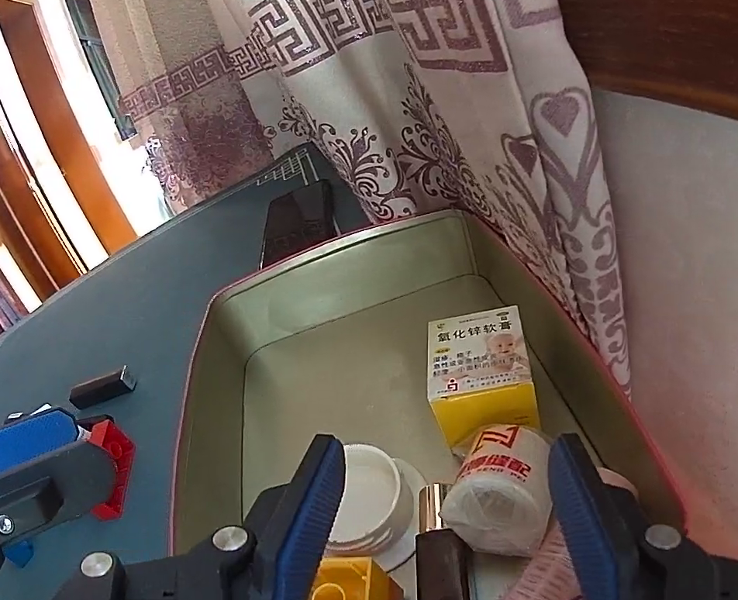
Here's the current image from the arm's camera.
For this image, determine the depth of pixel (488, 582). Report lengths in cm. Number only. Answer: 16
Which has the larger distance to the camera, pixel (499, 109) or pixel (491, 160)? Answer: pixel (491, 160)
At what distance from the camera does pixel (435, 554) appear in cm? Number only. Answer: 16
Along the viewing direction, how far away is pixel (113, 169) in cm? Number only. Answer: 252
I'm checking: pixel (425, 444) further than 31 cm from the camera? True or false? Answer: false
Let me know the depth of pixel (719, 144). Report lengths in cm. Number only. Answer: 9
Not the pixel distance, the real one: how far is pixel (488, 582) from pixel (491, 160) in cm? Number only. Answer: 16
What's the straight distance from pixel (499, 109) over to pixel (719, 144) in cm? Number only. Answer: 6
